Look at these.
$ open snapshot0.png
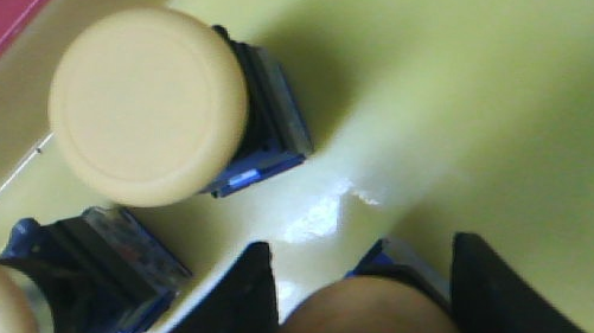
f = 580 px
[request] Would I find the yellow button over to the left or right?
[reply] left
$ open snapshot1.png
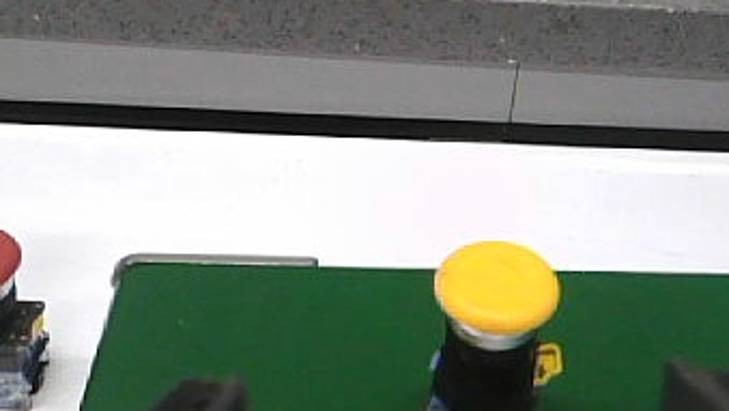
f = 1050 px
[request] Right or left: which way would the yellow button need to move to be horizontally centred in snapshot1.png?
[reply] left
